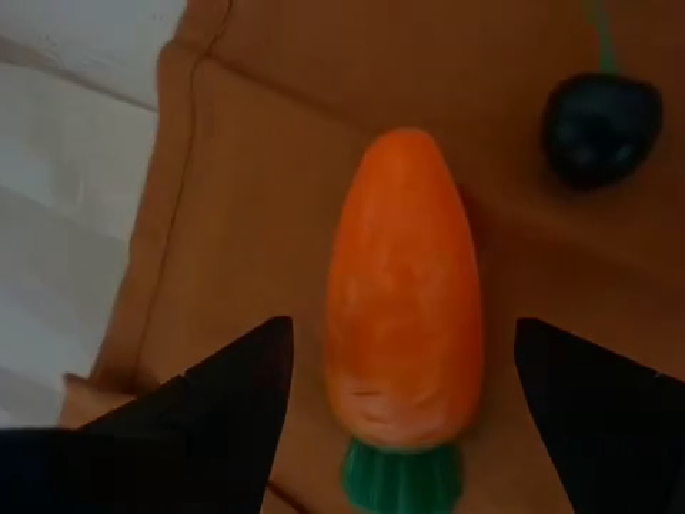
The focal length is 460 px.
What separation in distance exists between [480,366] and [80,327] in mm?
157

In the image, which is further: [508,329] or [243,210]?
[243,210]

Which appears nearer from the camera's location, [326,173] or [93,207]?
[326,173]

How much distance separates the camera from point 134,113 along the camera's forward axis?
6.38 inches

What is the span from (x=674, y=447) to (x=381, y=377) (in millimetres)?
55

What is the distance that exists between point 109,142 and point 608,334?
0.170 meters

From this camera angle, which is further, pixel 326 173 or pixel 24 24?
pixel 24 24

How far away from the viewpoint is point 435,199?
0.098 meters

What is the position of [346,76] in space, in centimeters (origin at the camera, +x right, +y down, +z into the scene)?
(0.1, -4.9, 12.5)

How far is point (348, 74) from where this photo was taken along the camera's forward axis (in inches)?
4.90

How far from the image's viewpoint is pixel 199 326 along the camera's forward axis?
158 millimetres

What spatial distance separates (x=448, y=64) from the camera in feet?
0.374

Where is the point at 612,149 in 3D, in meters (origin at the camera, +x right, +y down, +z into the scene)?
(0.055, -0.022, 0.090)

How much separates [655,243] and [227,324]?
4.85 inches

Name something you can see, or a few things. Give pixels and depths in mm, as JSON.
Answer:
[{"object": "carrot", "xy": [406, 343], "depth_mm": 97}]

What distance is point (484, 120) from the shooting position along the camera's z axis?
11.2 centimetres

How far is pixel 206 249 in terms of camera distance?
6.04 inches

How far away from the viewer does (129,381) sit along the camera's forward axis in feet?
0.565
